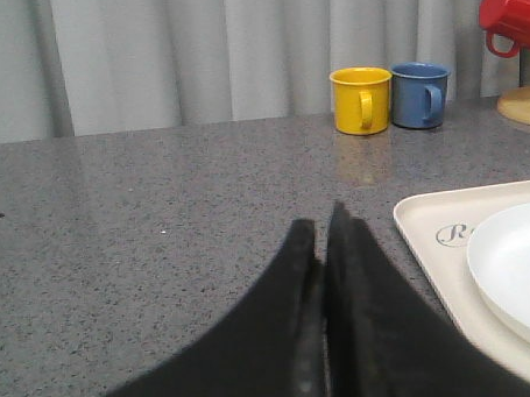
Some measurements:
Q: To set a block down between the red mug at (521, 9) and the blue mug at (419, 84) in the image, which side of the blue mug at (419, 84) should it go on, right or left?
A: right
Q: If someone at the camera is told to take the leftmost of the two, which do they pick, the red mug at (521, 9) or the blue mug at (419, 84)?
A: the blue mug
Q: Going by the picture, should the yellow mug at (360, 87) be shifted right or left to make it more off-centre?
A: right
